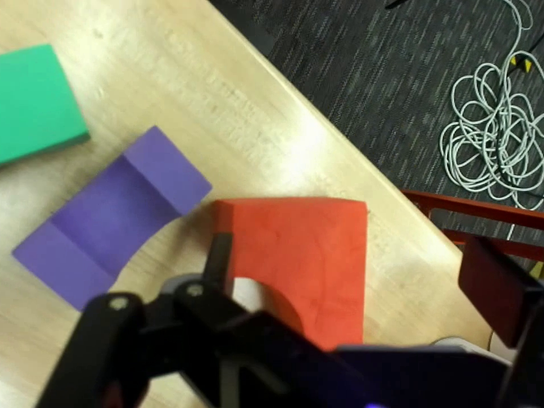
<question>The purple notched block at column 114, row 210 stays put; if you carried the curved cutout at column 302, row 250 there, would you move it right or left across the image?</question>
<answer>left</answer>
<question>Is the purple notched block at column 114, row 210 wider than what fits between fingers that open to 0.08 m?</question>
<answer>no</answer>
